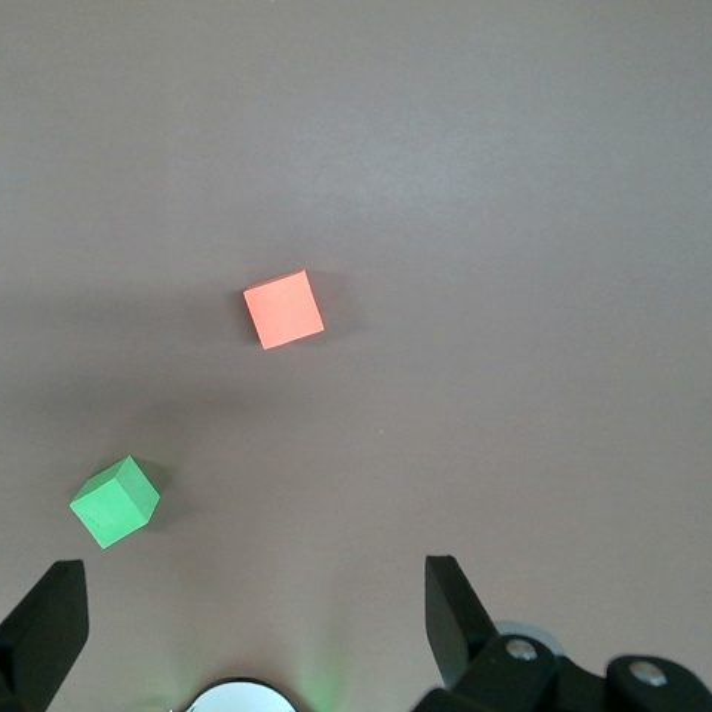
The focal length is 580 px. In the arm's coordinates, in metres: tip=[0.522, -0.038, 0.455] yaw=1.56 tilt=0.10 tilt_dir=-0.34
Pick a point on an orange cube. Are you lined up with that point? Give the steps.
Orange cube: pixel (282, 304)
Where the gripper would land: (292, 331)
Offset right in the image ≈ -0.009 m
Offset up in the image ≈ 0.026 m
Image right, in the arm's axes = (cos(yaw), sin(yaw)) = (cos(1.56), sin(1.56)) = (0.011, 1.000)
Image up, in the arm's axes = (-sin(yaw), cos(yaw)) = (-1.000, 0.011)
Move = offset right · image right + offset up · image up = -0.009 · (0.011, 1.000) + 0.026 · (-1.000, 0.011) = (-0.026, -0.009) m
Goal = tip + move = (0.522, -0.038) + (-0.026, -0.009) = (0.496, -0.047) m
Length of the move = √((-0.026)² + (-0.009)²) = 0.028 m
Lined up (within 0.02 m)? 0.028 ≥ 0.02, so no
